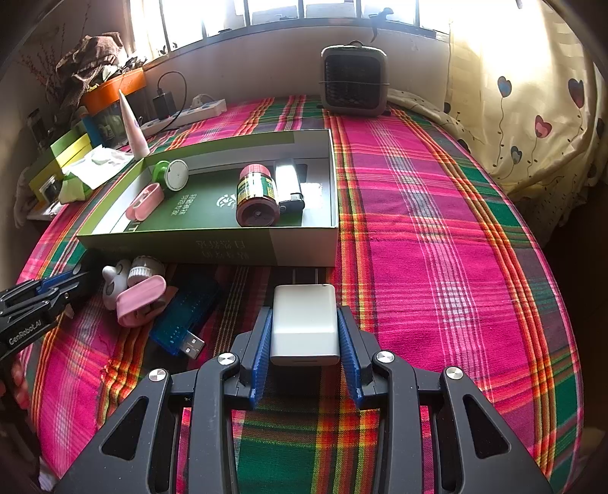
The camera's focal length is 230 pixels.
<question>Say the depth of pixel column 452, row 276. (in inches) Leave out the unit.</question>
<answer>5.4</answer>
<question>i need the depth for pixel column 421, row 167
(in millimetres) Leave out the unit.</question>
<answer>229</answer>
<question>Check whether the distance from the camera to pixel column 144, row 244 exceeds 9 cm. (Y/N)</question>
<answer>Y.</answer>
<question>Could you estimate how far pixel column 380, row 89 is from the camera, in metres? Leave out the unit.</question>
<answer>0.298</answer>
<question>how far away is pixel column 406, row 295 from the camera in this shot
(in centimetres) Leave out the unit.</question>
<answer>13.3</answer>
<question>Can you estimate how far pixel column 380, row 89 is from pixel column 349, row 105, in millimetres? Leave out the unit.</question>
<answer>62</answer>
